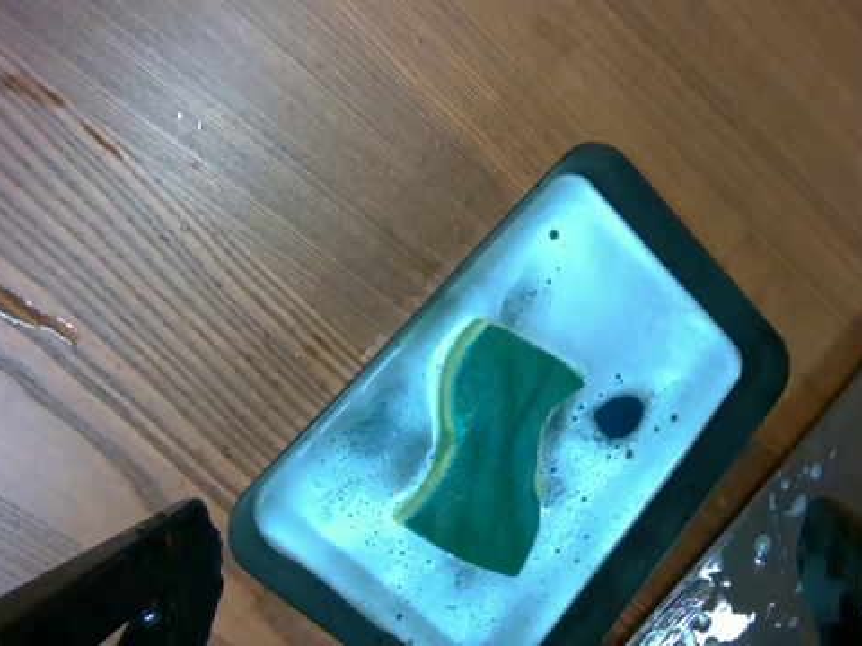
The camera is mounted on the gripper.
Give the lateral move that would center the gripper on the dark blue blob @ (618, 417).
I'd say 2.5 inches right.
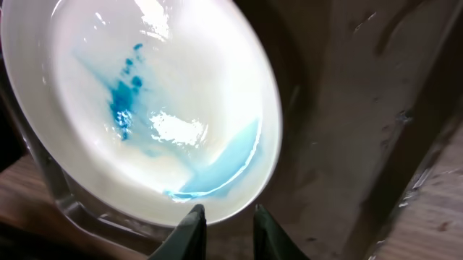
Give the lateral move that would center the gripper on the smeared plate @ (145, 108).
I'd say 2.3 inches left.
